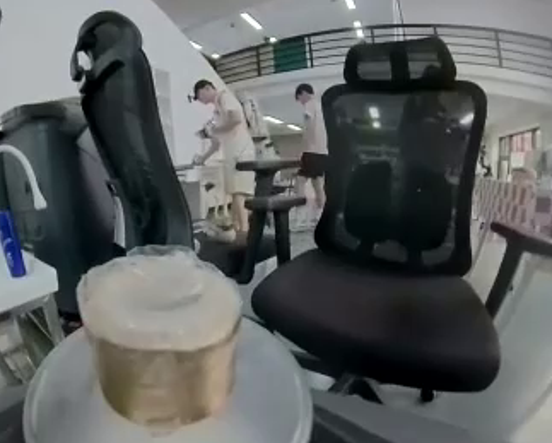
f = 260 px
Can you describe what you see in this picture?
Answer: A gold-brown cylindrical object with a whitish, plastic-like top is in the foreground, with two black office chairs behind it and two people standing in a bright indoor space below a railed upper level.
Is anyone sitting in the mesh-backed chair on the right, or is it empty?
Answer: It is empty.
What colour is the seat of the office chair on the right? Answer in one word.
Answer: Black
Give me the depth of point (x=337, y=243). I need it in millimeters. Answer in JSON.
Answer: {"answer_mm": 938}
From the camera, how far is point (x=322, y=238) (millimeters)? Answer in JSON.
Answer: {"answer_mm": 956}
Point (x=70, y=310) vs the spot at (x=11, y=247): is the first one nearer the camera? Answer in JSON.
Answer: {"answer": false}
